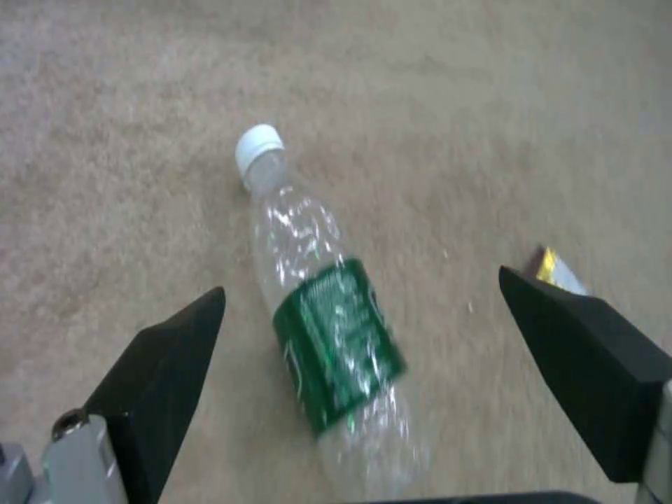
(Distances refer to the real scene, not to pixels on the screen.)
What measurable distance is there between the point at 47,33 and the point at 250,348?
0.699 ft

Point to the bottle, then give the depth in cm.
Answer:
(322, 315), 17.2 cm

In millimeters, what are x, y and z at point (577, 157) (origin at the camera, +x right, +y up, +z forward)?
(299, 84, 422)

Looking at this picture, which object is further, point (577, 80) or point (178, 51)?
point (577, 80)

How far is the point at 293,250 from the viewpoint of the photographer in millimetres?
188

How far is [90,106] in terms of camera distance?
0.225m

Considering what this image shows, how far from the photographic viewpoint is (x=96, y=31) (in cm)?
24.7

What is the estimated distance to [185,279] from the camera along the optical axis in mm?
207

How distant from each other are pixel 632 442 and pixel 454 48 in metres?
0.408

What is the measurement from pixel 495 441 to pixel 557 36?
515mm

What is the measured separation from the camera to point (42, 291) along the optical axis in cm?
17.9

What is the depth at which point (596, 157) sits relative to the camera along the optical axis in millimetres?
439

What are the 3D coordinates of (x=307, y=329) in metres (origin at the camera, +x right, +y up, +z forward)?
(-0.014, -0.030, 0.171)

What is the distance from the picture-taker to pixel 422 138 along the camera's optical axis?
1.086ft

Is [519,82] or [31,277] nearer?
[31,277]

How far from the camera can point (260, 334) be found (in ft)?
0.691

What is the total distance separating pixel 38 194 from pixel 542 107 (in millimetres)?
508

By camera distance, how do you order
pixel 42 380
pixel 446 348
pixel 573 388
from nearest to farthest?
pixel 573 388
pixel 42 380
pixel 446 348
